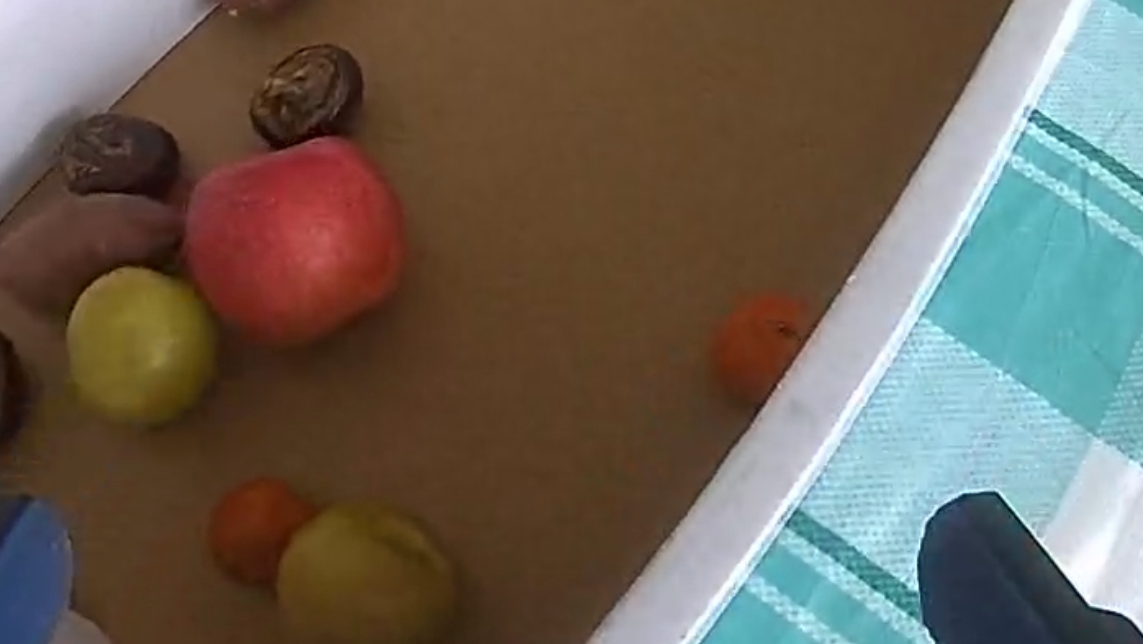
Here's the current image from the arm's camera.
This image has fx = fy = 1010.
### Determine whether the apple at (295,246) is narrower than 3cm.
No

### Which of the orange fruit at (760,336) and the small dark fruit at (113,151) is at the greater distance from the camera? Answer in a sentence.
In this photo, of the orange fruit at (760,336) and the small dark fruit at (113,151), the more distant one is the small dark fruit.

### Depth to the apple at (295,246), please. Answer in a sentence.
The z-distance from the camera to the apple at (295,246) is 28.7cm.

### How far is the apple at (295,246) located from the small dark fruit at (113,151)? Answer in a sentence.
The actual distance between the apple at (295,246) and the small dark fruit at (113,151) is close to 11.1cm.

